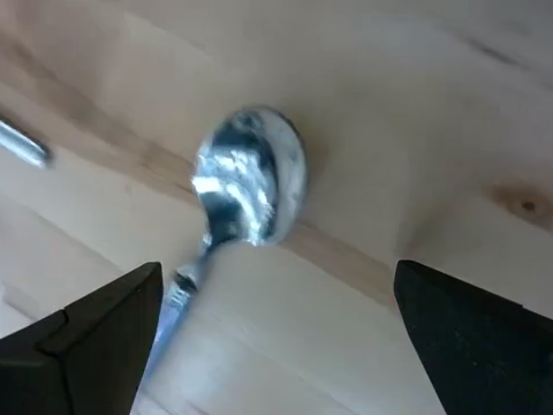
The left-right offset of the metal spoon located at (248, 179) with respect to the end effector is 0.9 cm to the left.
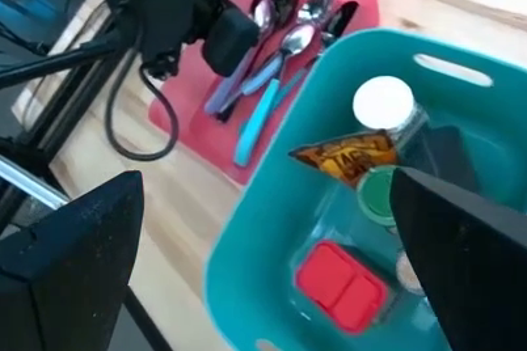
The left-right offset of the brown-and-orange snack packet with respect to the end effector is 8.3 cm to the right.
